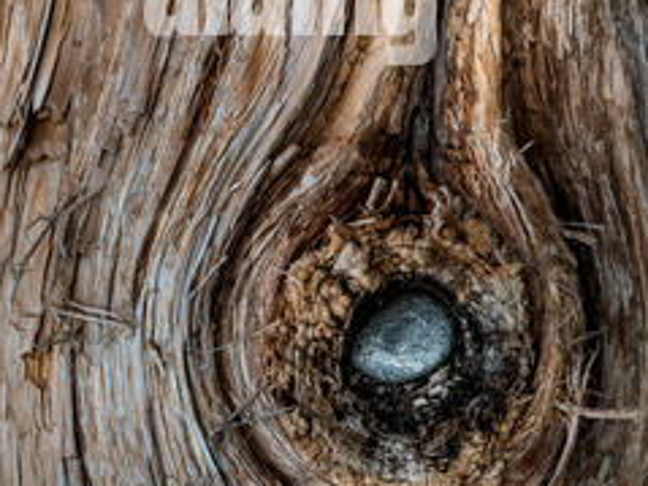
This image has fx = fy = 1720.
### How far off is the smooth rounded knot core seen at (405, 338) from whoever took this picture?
Roughly 43.3 cm.

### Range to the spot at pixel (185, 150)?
Roughly 45.1 cm.

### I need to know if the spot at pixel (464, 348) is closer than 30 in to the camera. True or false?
True.

